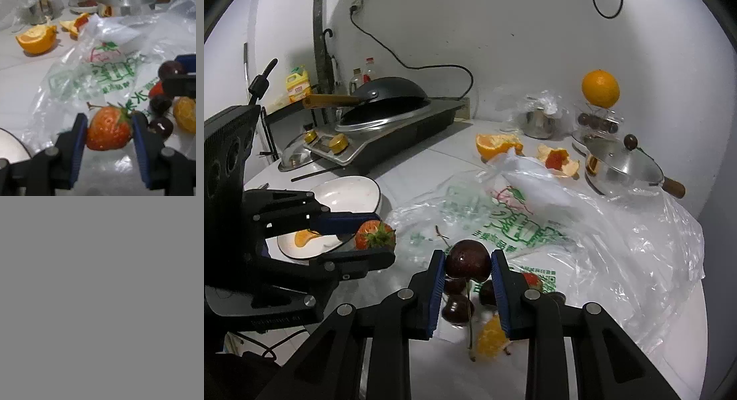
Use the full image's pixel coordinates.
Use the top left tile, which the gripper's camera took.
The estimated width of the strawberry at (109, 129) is 1 inch.
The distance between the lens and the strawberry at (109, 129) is 4 inches.
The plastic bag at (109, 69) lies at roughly 11 inches from the camera.
